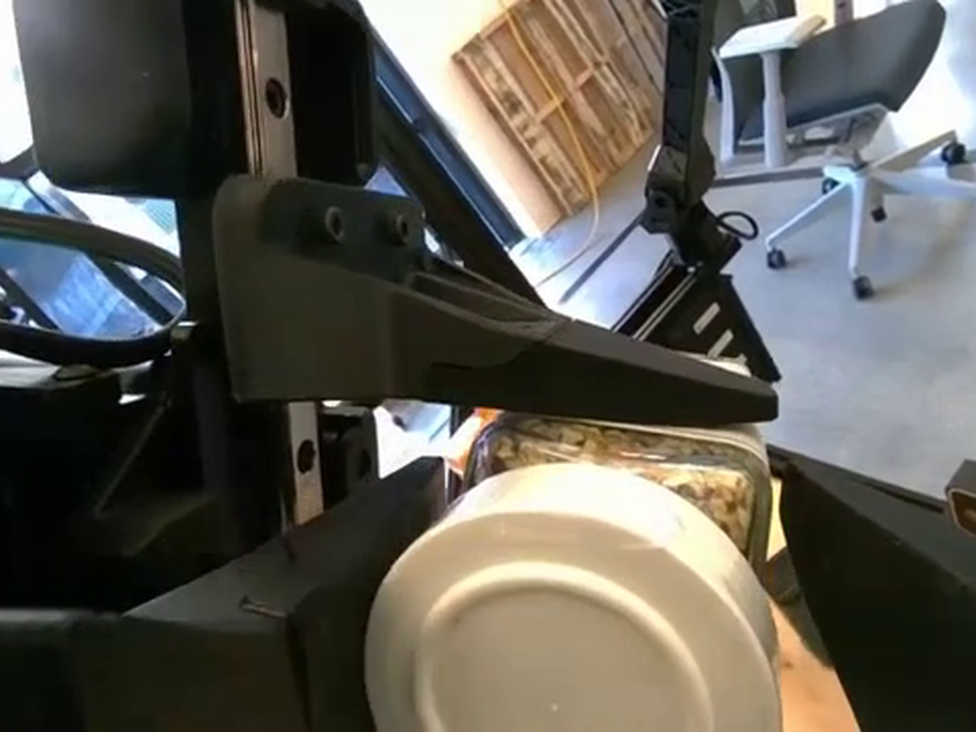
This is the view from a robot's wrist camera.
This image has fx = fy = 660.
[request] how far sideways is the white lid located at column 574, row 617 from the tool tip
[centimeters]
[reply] 0.8 centimeters to the left
